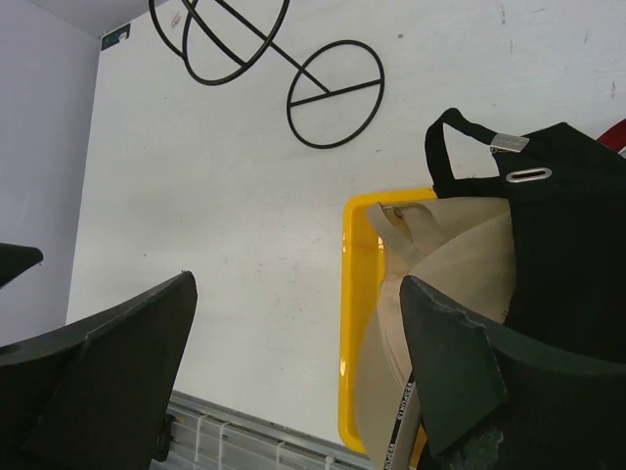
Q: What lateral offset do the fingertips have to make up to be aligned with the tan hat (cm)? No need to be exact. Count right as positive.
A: 10
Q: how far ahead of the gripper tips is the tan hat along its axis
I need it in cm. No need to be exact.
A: 9
